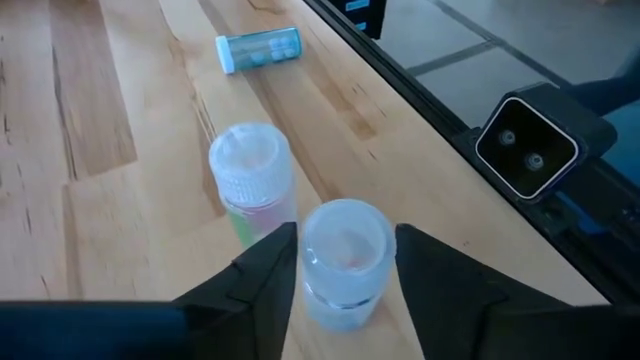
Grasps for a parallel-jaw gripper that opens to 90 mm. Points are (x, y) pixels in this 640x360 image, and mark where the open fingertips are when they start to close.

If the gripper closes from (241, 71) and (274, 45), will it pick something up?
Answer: No

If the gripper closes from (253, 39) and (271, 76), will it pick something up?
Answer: Yes

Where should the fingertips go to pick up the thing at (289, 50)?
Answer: [[213, 70], [308, 44]]

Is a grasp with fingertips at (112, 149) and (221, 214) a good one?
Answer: No

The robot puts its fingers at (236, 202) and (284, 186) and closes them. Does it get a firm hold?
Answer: No

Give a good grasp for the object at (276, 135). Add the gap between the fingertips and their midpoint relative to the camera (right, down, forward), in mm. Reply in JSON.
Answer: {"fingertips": [[201, 210], [316, 179]], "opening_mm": 54, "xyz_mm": [-28, 5, 149]}

